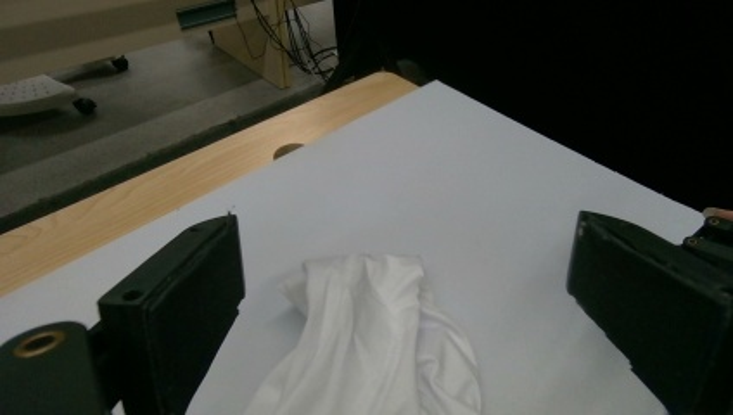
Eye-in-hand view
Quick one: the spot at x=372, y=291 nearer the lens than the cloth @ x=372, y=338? No
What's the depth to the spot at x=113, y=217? The camera is 0.375 m from the spot at x=113, y=217.
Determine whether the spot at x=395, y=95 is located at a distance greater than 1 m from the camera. No
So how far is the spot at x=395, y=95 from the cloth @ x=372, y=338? That's roughly 0.421 m.
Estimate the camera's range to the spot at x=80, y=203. It's roughly 0.384 m from the lens.
